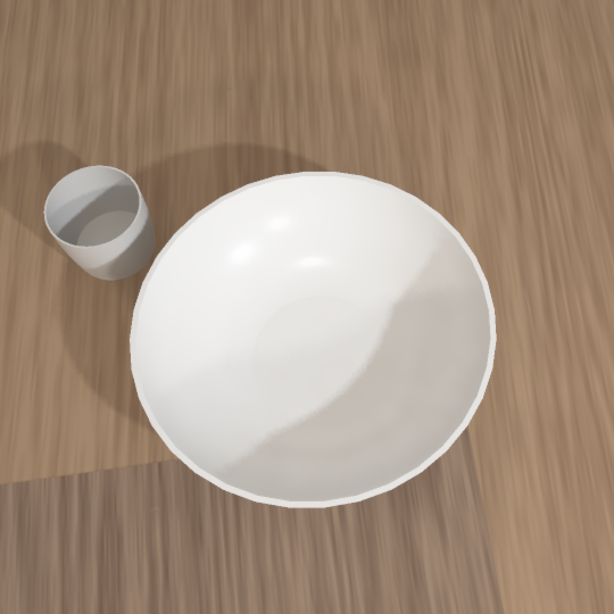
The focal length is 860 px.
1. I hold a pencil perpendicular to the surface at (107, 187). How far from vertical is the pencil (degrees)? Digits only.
87
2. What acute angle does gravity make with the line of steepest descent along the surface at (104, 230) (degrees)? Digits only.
90
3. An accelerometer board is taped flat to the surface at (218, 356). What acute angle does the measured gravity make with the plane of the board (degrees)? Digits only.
61
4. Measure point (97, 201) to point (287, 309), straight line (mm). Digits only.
136
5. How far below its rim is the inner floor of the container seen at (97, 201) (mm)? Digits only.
44
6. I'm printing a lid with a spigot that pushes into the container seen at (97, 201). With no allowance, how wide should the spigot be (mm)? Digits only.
52
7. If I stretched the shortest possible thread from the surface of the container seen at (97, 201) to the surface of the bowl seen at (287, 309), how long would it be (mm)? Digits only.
26
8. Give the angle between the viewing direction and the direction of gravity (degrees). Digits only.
25
